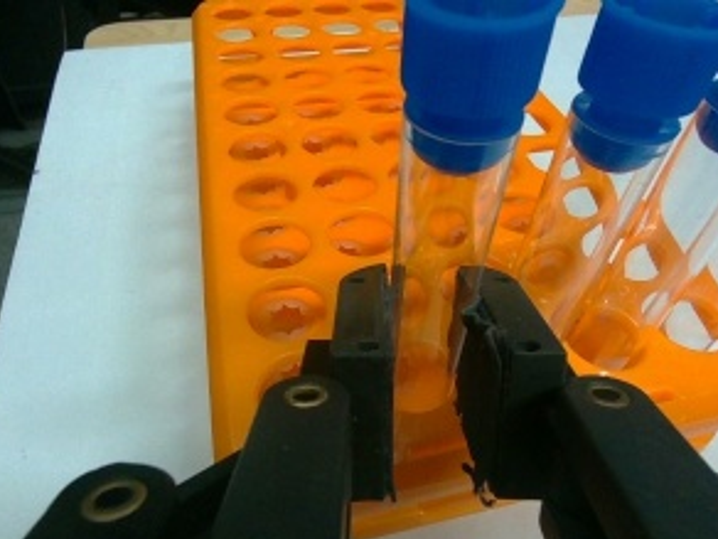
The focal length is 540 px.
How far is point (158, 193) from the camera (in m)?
0.227
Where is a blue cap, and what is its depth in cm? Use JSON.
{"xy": [475, 43], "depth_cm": 4.8}
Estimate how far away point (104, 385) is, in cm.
16.4
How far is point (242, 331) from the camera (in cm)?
11.8
